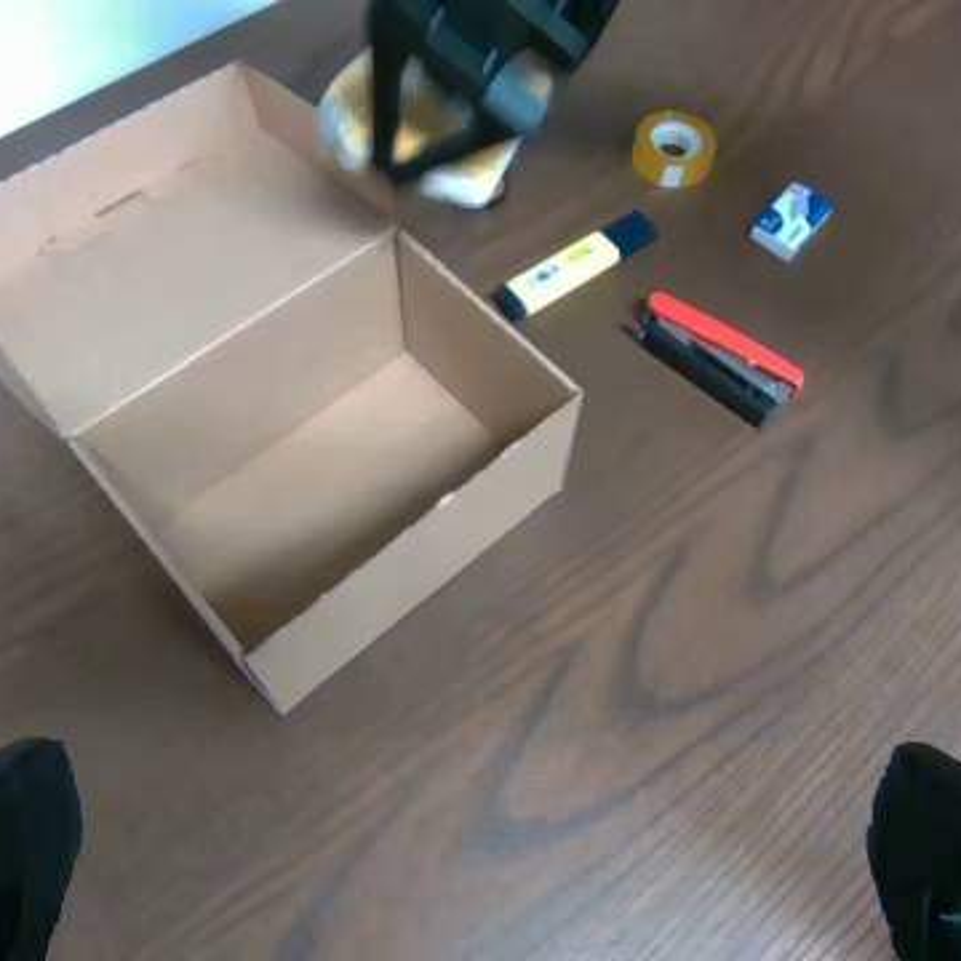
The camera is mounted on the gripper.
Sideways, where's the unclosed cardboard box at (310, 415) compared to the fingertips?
0.09 meters left
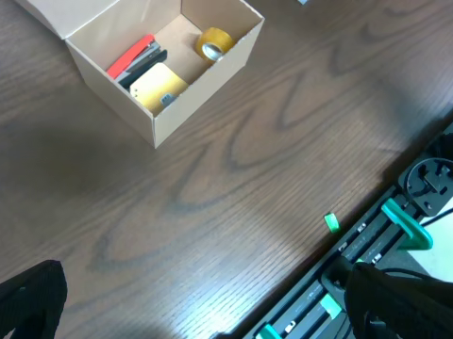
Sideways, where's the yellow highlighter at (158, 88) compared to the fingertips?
0.06 meters left
